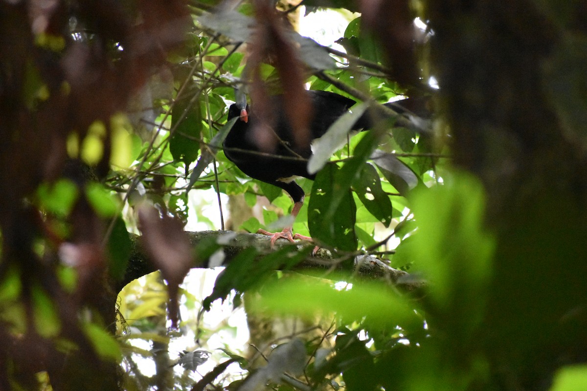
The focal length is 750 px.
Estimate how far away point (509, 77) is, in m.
0.81
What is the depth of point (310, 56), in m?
0.99
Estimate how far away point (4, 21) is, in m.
0.84
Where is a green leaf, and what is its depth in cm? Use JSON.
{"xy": [337, 302], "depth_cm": 78.2}
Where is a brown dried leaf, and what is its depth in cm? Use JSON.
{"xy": [167, 250], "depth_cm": 85.6}
